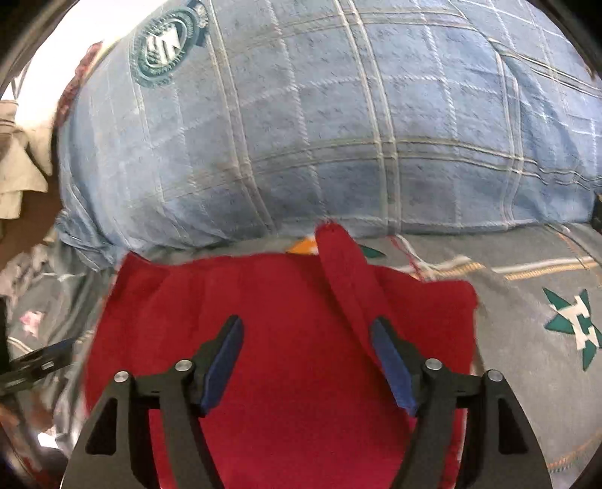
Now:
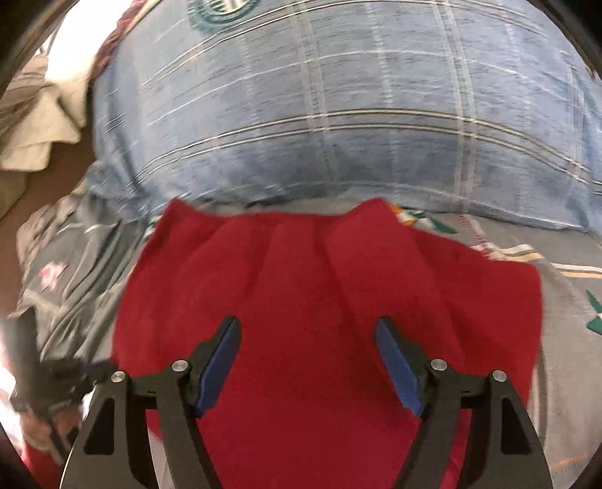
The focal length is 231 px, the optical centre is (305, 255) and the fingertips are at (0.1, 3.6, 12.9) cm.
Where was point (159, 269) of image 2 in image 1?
[122, 316]
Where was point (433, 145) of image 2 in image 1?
[354, 173]
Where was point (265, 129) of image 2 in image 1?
[200, 181]
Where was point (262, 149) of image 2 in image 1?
[201, 199]
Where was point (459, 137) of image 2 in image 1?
[379, 161]
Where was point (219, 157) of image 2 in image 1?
[166, 209]
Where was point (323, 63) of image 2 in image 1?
[243, 110]
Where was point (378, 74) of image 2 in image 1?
[293, 112]
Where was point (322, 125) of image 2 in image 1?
[246, 172]
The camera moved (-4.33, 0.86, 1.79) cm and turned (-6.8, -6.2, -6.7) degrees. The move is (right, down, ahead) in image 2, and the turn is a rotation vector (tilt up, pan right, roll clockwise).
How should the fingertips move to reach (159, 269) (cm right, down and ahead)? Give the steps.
Same point in image 1: (122, 316)
Lens distortion: too large to triangulate
Depth ≈ 20.9 cm
Right of the camera ≈ -15.5 cm
Down from the camera ≈ 1.5 cm
From the fingertips = (right, down, depth) - fingertips = (-15.5, 1.5, 20.9) - (0.1, 3.6, 12.9) = (-15.6, -2.1, 8.0) cm
Between the fingers? no
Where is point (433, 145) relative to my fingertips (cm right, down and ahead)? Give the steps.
Same point in image 1: (354, 173)
Lens distortion: too large to triangulate
Depth ≈ 18.0 cm
Right of the camera ≈ 12.4 cm
Down from the camera ≈ -10.7 cm
From the fingertips = (right, down, depth) - fingertips = (12.4, -10.7, 18.0) - (0.1, 3.6, 12.9) = (12.3, -14.3, 5.1) cm
Between the fingers? no
